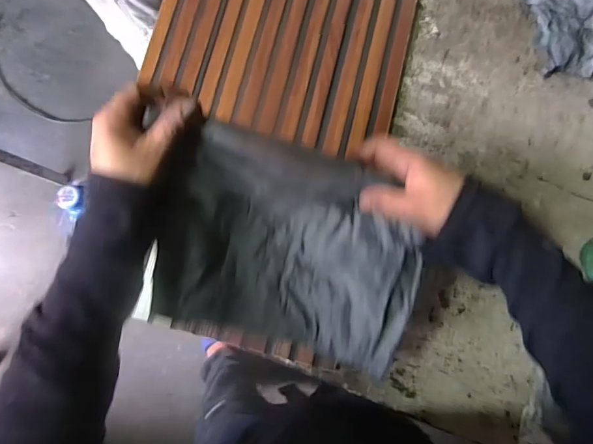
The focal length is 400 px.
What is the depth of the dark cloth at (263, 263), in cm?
37.9
